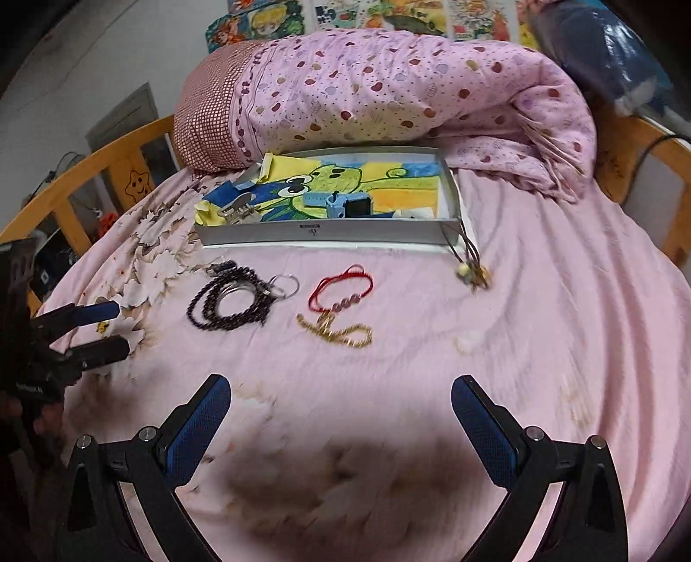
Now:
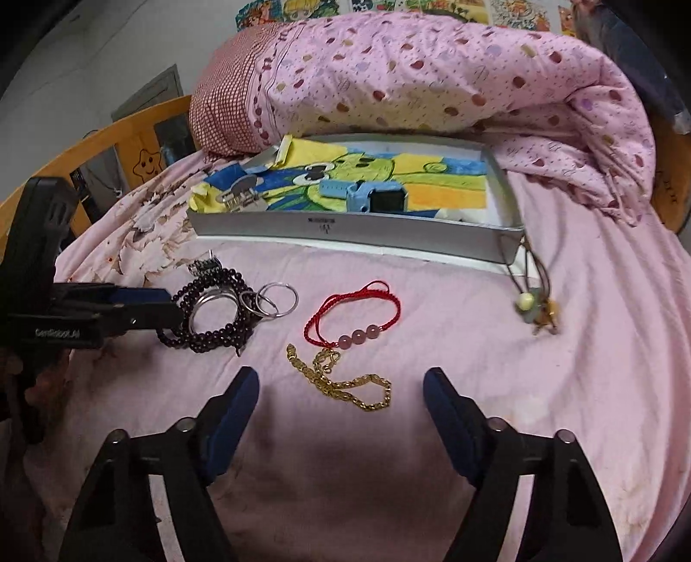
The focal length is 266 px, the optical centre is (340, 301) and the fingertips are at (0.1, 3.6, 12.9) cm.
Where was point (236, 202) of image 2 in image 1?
[234, 215]
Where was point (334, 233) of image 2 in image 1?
[319, 235]
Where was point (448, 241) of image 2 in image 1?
[404, 233]
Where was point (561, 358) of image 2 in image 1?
[492, 304]
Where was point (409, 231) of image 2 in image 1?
[375, 229]
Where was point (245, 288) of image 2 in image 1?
[259, 280]
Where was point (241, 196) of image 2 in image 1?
[240, 210]
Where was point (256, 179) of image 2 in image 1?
[251, 195]
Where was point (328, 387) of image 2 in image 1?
[329, 336]
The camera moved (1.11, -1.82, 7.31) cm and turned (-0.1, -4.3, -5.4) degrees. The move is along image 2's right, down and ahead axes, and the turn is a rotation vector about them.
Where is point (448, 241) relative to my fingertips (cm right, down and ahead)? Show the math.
In image 1: (404, 233)
Lens distortion: too large to triangulate
Depth by eye ≈ 18.7 cm
Right of the camera ≈ 8.2 cm
Down from the camera ≈ -4.5 cm
Offset = (right, down, depth) - fingertips = (8.2, -4.5, 18.7) - (0.1, 3.6, 12.9) = (8.1, -8.1, 5.8) cm
Between the fingers? no
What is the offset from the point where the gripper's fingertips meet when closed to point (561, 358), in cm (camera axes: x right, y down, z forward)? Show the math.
In image 1: (492, 304)
Lens distortion: too large to triangulate
Depth by eye ≈ 11.4 cm
Right of the camera ≈ 13.1 cm
Down from the camera ≈ 3.4 cm
Offset = (right, down, depth) - fingertips = (13.1, 3.4, 11.4) - (0.1, 3.6, 12.9) = (13.0, -0.2, -1.5) cm
Between the fingers? no
